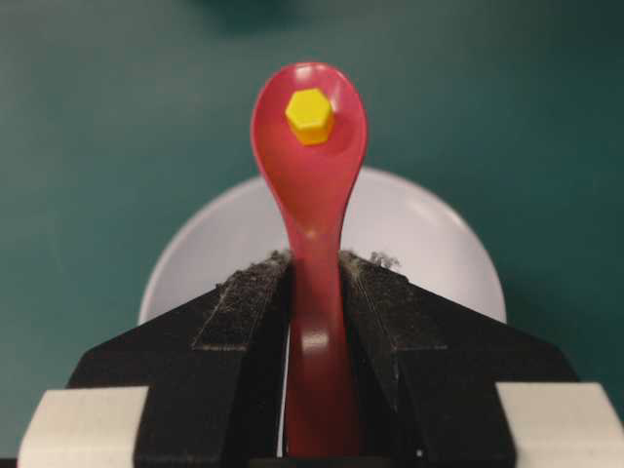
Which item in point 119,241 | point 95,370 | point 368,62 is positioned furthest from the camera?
point 368,62

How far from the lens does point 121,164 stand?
0.431 m

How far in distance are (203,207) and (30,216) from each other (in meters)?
0.115

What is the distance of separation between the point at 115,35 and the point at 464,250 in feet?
1.221

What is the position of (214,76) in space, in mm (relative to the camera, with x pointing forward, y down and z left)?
(478, -126, 70)

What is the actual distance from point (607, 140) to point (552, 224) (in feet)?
0.256

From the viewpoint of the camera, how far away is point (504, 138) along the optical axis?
40.4 centimetres

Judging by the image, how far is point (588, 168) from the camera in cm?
38.2

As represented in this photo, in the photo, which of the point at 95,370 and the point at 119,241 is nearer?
the point at 95,370

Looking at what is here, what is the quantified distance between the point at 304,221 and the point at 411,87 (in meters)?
0.304

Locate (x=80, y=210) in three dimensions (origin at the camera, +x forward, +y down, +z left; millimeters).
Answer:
(409, -21, 147)

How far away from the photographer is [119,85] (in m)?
0.486

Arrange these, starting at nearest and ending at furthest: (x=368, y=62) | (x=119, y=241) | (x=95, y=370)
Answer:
1. (x=95, y=370)
2. (x=119, y=241)
3. (x=368, y=62)

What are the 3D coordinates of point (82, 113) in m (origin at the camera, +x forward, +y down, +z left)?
(0.469, -0.096, 0.167)

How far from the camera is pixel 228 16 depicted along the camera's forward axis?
1.719 feet

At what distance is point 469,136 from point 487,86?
5.1 centimetres

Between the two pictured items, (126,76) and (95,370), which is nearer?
(95,370)

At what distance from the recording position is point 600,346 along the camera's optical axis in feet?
1.030

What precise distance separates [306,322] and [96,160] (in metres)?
0.328

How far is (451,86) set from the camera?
440mm

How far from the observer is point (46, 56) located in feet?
1.709

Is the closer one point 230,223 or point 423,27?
point 230,223

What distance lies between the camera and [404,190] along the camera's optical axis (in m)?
0.318
